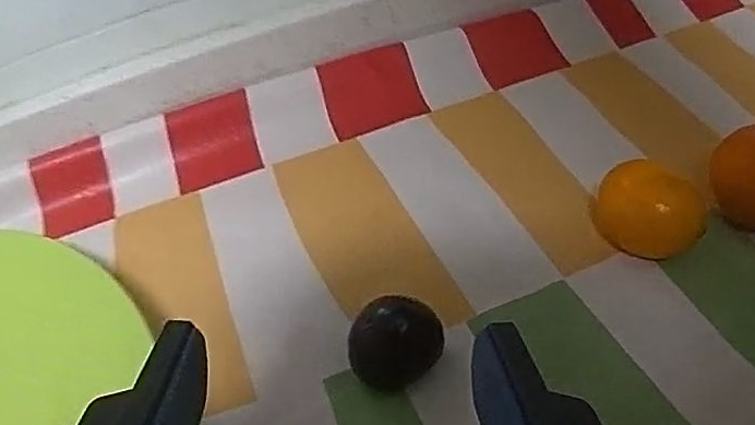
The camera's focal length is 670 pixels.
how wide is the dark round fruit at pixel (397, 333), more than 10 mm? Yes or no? yes
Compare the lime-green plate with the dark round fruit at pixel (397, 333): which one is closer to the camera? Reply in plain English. Closer: the dark round fruit
